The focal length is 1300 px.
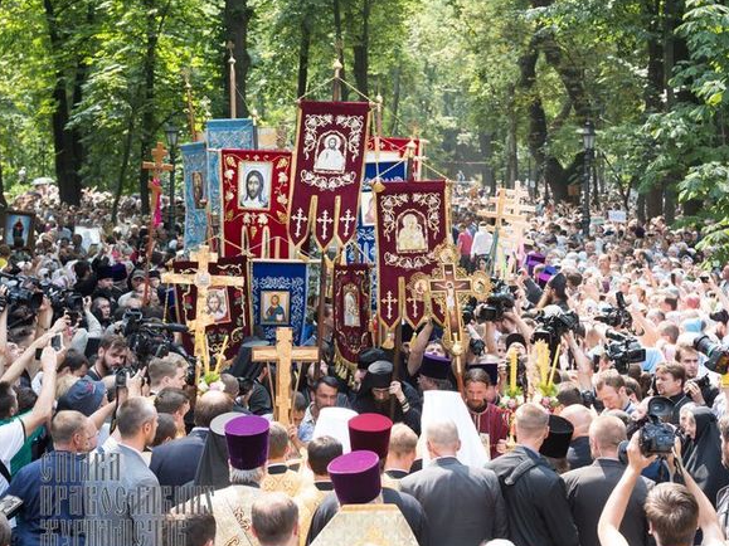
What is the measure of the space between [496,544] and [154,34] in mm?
27717

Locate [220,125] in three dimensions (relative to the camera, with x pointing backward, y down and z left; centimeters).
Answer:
(-1665, -190, 184)

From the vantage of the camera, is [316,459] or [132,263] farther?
[132,263]

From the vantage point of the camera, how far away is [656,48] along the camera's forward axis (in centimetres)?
3040

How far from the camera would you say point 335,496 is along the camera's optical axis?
655 cm

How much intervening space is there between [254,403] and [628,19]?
19091mm

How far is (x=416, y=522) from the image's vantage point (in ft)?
21.8

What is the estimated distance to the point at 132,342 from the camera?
11.8 metres

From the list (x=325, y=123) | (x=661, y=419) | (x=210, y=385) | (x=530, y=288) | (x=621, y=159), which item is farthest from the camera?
(x=621, y=159)

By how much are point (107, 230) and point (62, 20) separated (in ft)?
24.3

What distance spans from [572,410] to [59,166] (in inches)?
1164

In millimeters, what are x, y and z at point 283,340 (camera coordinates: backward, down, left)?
(-10129, 525, 628)

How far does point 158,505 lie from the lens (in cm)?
680

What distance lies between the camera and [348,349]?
13458 mm

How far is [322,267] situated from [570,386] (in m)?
4.07

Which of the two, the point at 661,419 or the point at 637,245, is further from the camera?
the point at 637,245

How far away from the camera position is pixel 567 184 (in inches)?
1694

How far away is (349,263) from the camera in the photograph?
46.6 feet

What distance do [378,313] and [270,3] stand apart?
75.9 ft

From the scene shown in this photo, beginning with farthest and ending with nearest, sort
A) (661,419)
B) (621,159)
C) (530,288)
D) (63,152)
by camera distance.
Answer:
(63,152), (621,159), (530,288), (661,419)

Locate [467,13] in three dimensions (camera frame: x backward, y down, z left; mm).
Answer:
(-43478, -8689, -3450)

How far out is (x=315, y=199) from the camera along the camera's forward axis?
13547mm

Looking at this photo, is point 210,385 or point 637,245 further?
point 637,245
